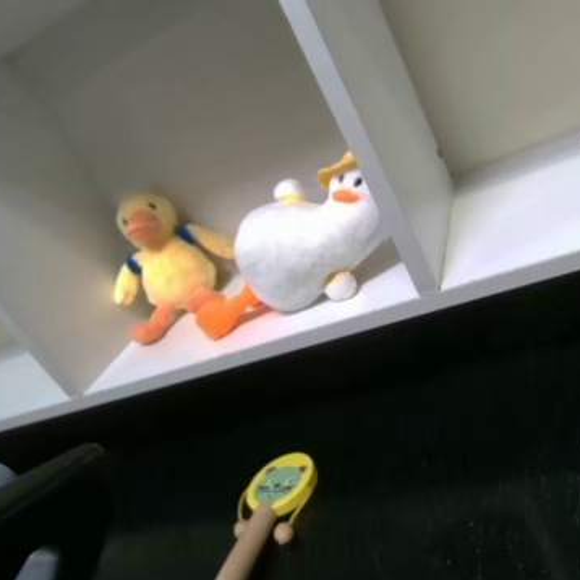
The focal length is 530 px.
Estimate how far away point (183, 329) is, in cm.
44.4
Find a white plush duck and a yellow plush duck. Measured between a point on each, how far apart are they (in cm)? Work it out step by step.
White plush duck: at (307, 240), depth ~ 34.1 cm
Yellow plush duck: at (169, 264), depth ~ 45.7 cm
Offset across the image ~ 13.2 cm
Depth offset = 45.7 - 34.1 = 11.6 cm
Straight-line distance = sqrt(offset across the image**2 + depth offset**2) = sqrt(13.2**2 + 11.6**2) = 17.6 cm
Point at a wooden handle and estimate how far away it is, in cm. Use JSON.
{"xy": [248, 545], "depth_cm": 31.4}
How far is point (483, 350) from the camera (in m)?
0.394
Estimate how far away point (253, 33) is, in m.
0.405
